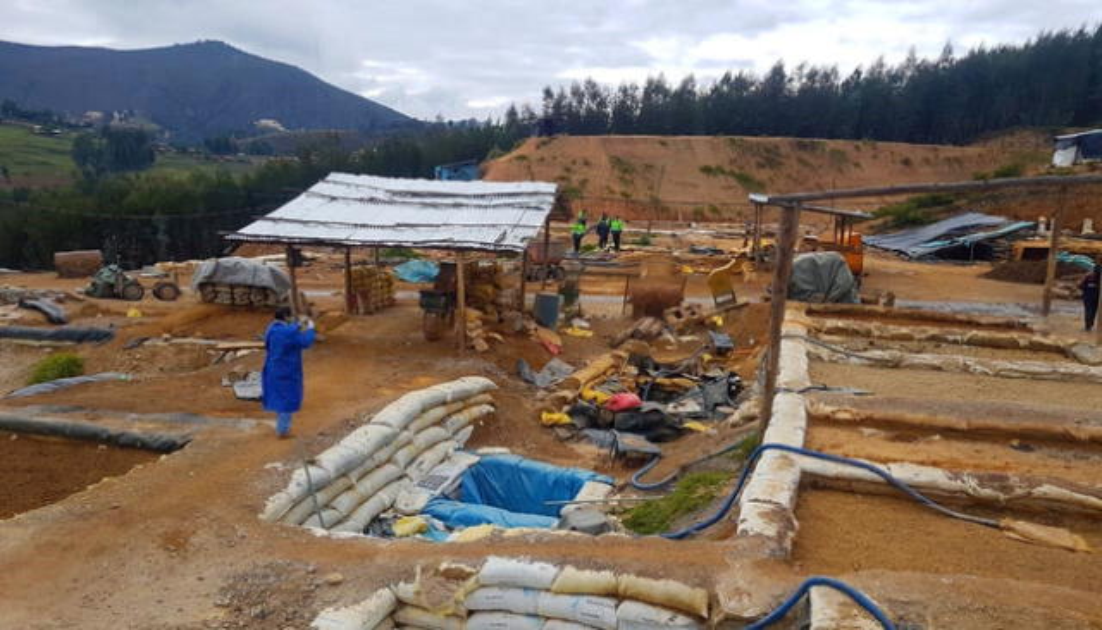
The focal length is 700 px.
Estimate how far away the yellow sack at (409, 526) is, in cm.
693.0
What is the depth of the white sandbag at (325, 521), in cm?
653.7
